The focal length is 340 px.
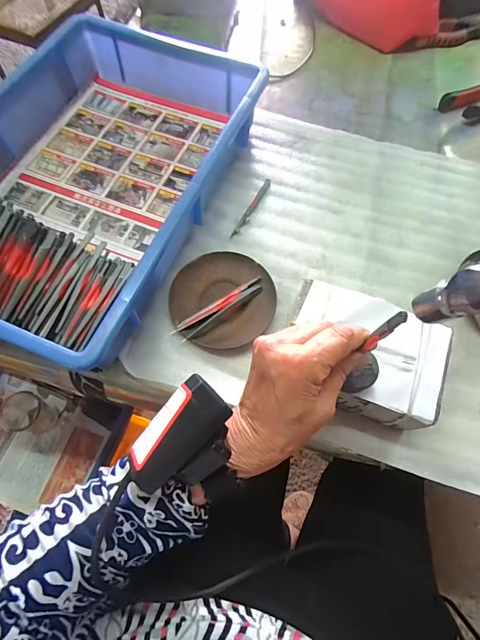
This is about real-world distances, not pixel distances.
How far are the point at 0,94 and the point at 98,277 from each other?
10.01 inches

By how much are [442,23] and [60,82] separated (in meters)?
0.645

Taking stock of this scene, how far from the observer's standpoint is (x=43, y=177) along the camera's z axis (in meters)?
0.451

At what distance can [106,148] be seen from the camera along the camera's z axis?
47.5 cm

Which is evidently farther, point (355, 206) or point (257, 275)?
point (355, 206)

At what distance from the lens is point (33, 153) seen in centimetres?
46.1

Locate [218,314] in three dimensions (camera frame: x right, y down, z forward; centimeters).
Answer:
(-2.3, -0.6, 37.3)

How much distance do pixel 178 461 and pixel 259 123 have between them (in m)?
0.484

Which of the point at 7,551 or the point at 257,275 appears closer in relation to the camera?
the point at 7,551

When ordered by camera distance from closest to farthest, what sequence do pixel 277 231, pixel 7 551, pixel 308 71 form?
pixel 7 551 < pixel 277 231 < pixel 308 71

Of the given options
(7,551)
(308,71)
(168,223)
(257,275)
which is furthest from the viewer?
(308,71)

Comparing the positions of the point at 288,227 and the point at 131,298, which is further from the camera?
the point at 288,227

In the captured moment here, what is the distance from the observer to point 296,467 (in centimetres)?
84.0

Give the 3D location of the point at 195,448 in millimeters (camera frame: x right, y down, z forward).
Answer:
(-27, 78, 209)

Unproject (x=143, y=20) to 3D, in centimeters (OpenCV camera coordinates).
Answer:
(-16.8, -52.5, 60.3)

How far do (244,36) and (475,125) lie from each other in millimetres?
415

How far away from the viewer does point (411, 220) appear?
44.4 centimetres

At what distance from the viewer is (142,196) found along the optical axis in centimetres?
44.3

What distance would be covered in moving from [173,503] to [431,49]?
0.798m

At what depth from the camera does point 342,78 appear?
55.5cm

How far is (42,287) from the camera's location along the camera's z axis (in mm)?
351

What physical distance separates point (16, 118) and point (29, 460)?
51.8 centimetres

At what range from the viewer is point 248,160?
1.559 feet
